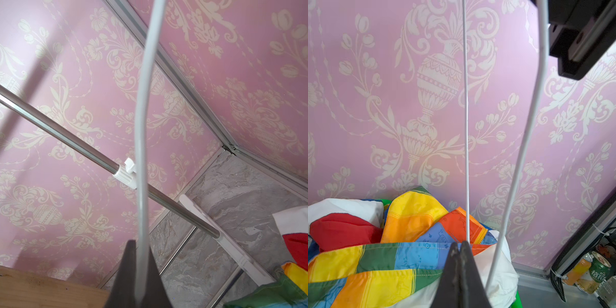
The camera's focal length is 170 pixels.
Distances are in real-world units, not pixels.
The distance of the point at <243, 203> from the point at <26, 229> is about 72.0 cm.
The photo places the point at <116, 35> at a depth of 43.7 cm.
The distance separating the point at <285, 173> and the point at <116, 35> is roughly 59.6 cm.
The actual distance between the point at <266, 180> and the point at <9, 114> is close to 73.5 cm.
